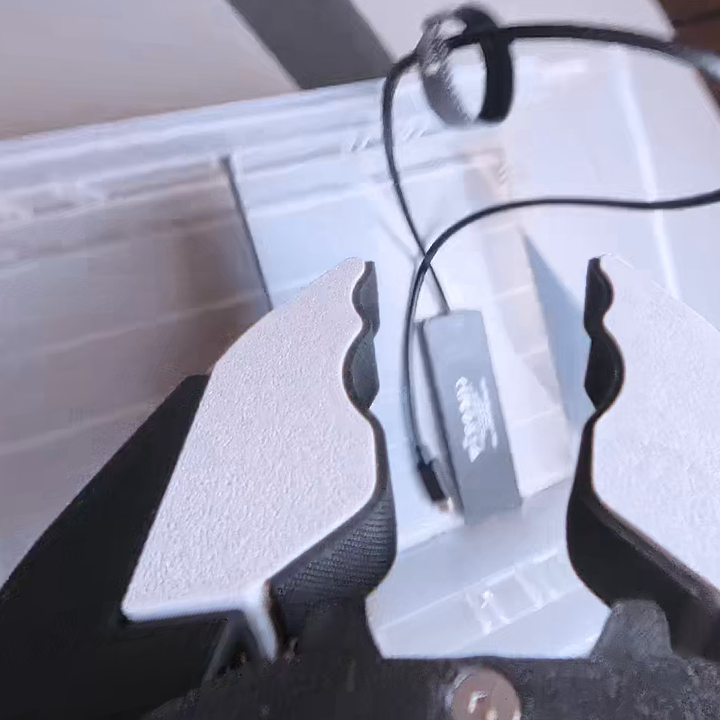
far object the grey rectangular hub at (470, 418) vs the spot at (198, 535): The grey rectangular hub at (470, 418).
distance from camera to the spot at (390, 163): 25.3 cm.
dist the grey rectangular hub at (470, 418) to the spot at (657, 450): 22.2 cm.
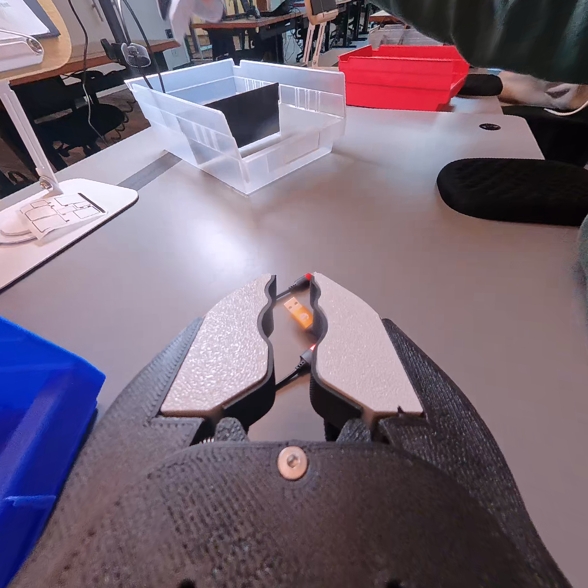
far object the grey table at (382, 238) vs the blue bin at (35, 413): The grey table.
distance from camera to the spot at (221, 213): 32.6 cm.
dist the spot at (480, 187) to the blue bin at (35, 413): 43.8 cm.
